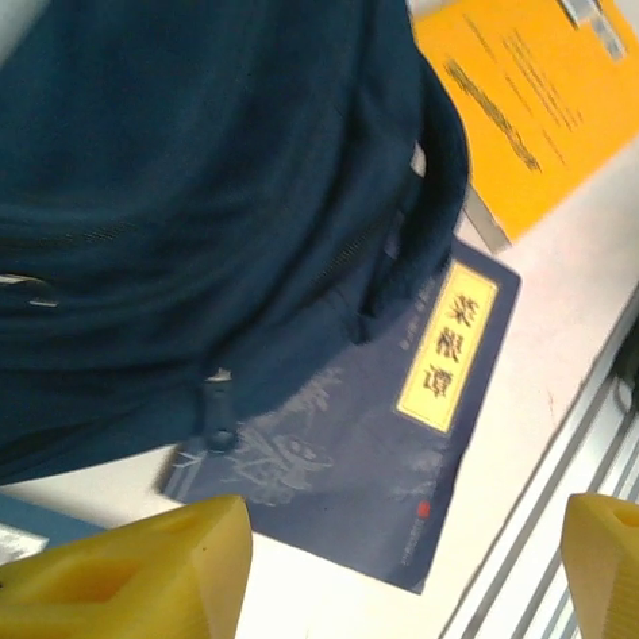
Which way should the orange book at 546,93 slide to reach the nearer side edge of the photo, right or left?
right

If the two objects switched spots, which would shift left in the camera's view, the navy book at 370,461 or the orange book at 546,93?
the orange book

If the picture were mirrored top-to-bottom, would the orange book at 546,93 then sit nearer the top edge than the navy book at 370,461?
no

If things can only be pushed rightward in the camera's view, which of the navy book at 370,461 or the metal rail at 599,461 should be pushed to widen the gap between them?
the metal rail

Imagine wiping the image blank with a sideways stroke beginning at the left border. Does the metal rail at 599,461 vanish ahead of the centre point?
no

